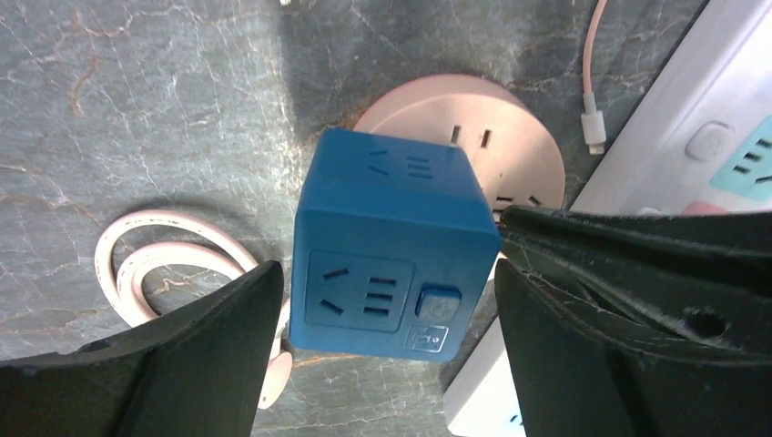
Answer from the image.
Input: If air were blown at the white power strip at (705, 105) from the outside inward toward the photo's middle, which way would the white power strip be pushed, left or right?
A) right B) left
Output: B) left
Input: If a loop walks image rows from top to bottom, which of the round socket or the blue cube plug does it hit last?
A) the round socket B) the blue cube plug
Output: B) the blue cube plug
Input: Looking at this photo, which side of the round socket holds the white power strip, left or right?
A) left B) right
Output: B) right
